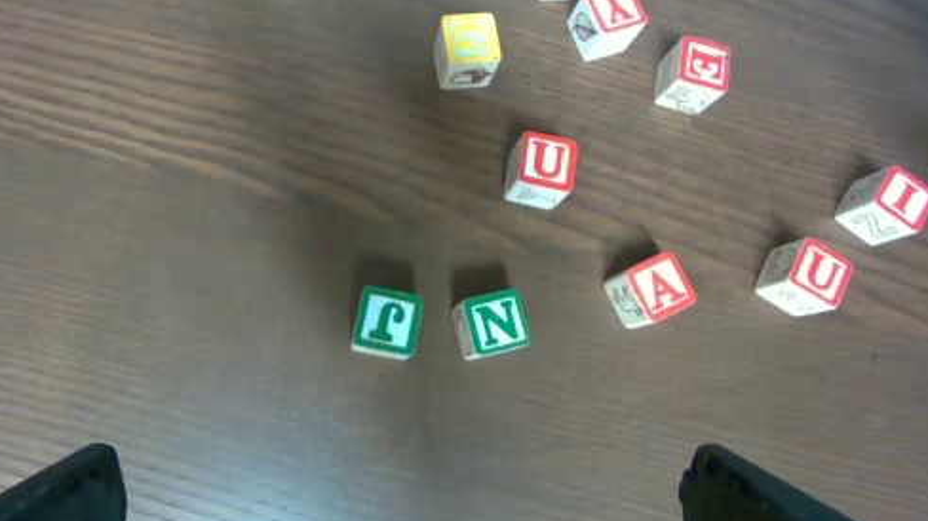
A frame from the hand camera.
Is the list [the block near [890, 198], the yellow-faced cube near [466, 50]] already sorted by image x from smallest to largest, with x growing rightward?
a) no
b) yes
a
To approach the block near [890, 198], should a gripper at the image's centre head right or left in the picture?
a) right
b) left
a
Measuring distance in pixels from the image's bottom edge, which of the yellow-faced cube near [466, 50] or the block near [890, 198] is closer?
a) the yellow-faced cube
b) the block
b
